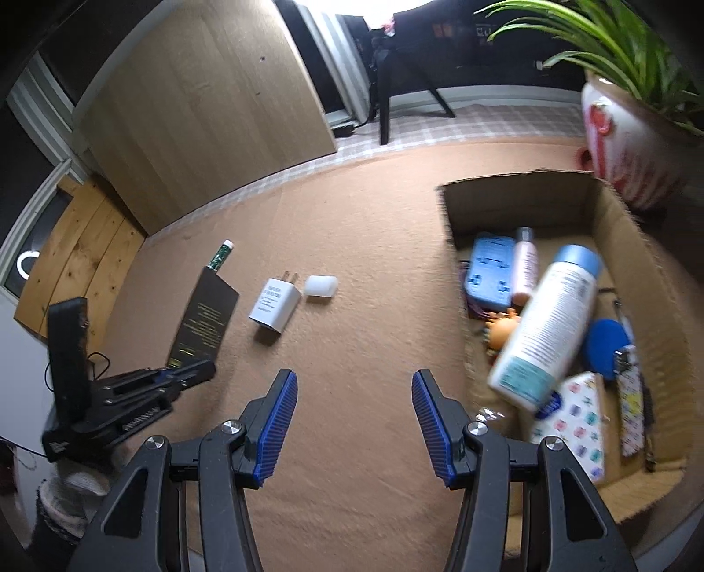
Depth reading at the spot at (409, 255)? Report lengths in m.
I'd estimate 0.257 metres.
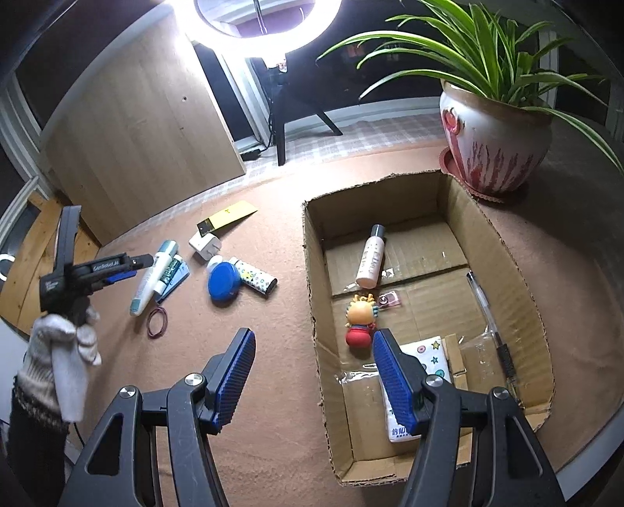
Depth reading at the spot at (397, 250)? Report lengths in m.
I'd estimate 0.254 metres.
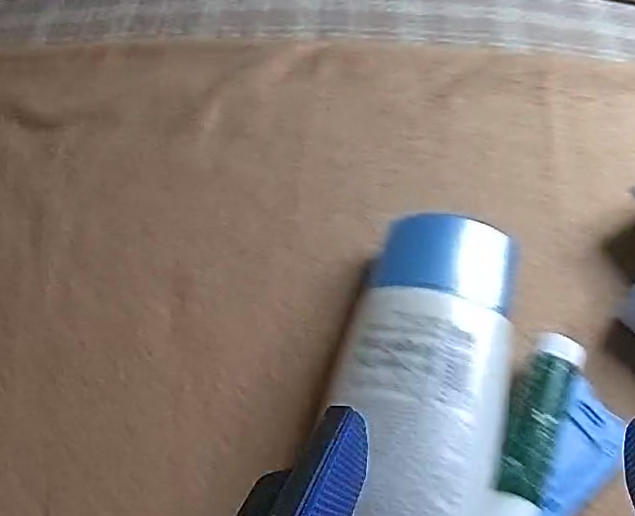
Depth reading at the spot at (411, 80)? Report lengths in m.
I'd estimate 0.240 metres.
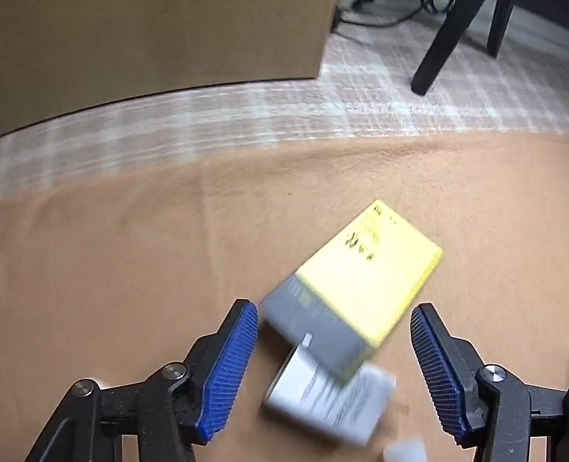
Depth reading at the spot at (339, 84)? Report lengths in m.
I'd estimate 0.215 metres.
